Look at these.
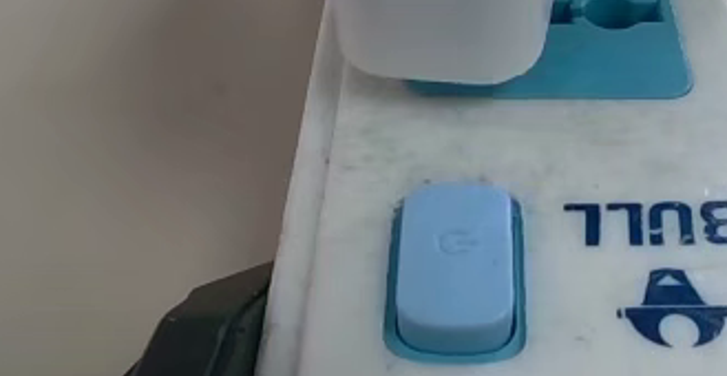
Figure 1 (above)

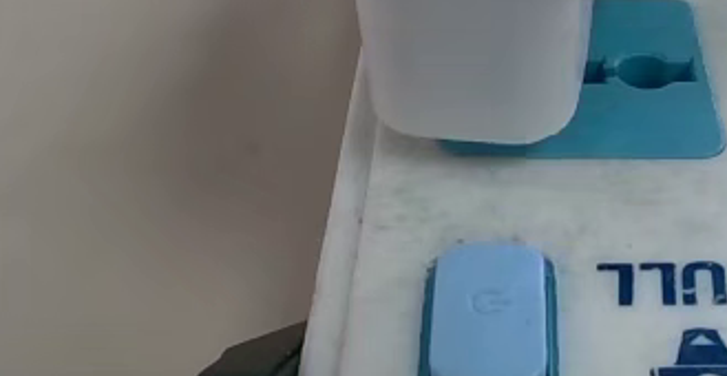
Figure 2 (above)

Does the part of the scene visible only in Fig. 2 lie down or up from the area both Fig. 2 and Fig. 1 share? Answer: Up
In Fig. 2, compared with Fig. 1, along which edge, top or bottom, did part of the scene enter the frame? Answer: Top
